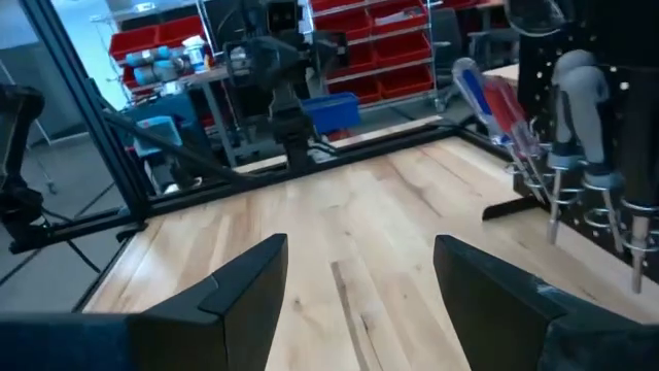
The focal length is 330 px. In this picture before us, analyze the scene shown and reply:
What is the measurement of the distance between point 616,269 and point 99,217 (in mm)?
903

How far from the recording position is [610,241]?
0.32m

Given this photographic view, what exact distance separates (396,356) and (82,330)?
12.54 inches

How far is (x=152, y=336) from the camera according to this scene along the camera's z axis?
0.04 m

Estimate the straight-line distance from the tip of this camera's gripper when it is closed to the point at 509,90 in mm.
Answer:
287

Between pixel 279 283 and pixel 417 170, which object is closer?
pixel 279 283

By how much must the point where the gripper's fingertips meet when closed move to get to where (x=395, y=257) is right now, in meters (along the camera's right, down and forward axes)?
(0.074, 0.072, 0.324)

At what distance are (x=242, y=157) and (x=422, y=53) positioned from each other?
90.53 inches

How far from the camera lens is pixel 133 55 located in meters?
2.32

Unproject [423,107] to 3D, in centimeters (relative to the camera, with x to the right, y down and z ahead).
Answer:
(105.9, -91.6, 380.6)

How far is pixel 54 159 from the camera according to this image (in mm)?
5267

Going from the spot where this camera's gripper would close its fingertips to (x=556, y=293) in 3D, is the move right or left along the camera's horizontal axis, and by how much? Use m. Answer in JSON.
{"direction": "right", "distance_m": 0.036}

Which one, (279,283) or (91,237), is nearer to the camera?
(279,283)

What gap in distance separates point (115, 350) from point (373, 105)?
3.79 meters

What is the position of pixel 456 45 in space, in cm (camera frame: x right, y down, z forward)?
(148.2, -167.6, 390.8)

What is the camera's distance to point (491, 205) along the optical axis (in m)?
0.46

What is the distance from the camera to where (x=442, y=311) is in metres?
0.34

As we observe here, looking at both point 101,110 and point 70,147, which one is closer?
point 101,110

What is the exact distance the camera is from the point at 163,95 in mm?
2374

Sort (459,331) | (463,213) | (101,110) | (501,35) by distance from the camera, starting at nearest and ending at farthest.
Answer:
(459,331) → (463,213) → (101,110) → (501,35)

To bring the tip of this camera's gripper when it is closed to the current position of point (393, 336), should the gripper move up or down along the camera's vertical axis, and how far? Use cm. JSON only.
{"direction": "down", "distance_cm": 12.8}

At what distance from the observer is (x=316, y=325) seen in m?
0.36

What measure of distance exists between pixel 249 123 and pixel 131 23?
2.24 m

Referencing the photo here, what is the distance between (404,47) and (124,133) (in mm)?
3536

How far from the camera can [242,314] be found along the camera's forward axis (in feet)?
0.22

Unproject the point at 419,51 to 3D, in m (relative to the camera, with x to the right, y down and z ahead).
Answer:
(0.976, -1.510, 3.660)

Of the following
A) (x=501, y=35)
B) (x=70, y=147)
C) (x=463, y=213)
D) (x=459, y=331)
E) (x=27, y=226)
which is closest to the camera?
(x=459, y=331)
